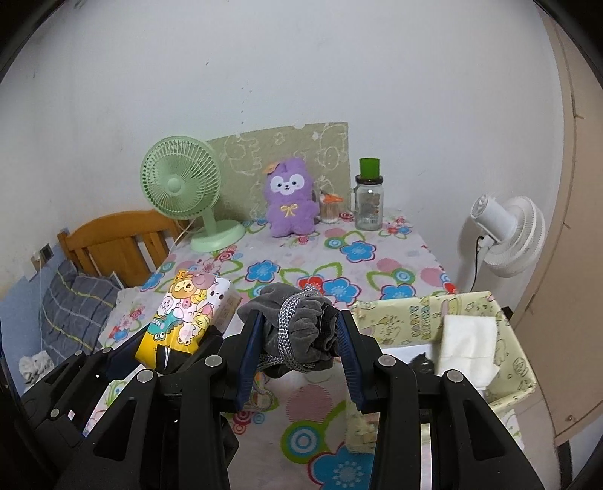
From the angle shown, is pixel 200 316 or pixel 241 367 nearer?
pixel 241 367

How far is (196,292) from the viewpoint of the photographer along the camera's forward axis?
14.3 cm

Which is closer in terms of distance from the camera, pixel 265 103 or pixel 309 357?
pixel 309 357

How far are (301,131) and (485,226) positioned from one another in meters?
0.638

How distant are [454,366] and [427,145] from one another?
0.652 metres

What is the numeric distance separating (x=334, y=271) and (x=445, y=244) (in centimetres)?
57.6

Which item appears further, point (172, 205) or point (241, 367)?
point (172, 205)

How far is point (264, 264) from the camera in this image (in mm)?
528

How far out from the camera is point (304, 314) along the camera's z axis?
10.7 centimetres

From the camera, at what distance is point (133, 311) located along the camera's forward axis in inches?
16.53

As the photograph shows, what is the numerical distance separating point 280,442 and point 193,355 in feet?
0.621

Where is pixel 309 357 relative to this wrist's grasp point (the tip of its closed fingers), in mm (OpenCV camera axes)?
(4, 11, -25)

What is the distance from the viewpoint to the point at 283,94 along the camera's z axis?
540 mm

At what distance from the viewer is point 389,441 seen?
0.137 ft

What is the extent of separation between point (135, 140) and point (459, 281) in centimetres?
142.3

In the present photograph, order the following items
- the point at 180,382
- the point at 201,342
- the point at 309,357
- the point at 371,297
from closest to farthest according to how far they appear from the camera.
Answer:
the point at 180,382, the point at 309,357, the point at 201,342, the point at 371,297

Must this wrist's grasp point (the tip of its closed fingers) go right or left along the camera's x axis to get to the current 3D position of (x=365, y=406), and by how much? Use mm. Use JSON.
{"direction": "right", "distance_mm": 21}

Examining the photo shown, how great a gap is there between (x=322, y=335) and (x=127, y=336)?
18.22 inches

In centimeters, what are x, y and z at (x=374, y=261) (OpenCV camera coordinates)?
(16.2, 0.6, 48.9)

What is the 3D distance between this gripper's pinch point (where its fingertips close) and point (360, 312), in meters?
0.142

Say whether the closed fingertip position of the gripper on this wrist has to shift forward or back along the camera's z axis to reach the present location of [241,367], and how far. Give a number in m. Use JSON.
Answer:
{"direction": "back", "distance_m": 0.054}

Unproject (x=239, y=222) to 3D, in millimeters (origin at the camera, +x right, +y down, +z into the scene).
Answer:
(-186, -109, 693)

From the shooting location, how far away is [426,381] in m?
0.067

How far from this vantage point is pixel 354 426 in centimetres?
14.6

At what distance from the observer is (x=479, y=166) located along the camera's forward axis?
58.7cm

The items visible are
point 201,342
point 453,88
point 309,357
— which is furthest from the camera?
point 453,88

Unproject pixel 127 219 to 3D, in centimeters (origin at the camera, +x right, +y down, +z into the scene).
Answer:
(-68.2, -15.4, 72.8)
